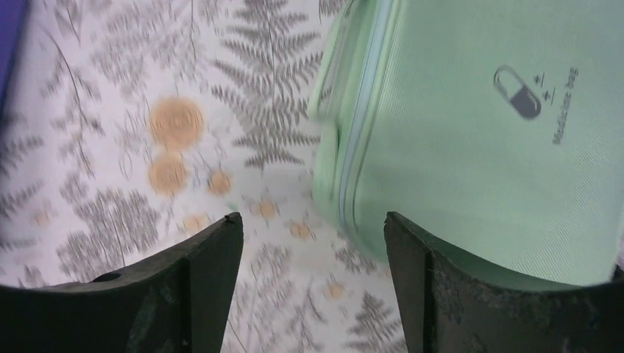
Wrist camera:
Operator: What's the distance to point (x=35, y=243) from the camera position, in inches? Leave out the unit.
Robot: 9
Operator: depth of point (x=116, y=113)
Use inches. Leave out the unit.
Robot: 9
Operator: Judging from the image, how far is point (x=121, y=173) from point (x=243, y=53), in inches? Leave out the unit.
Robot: 5
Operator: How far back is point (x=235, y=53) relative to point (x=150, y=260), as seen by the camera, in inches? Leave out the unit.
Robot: 7
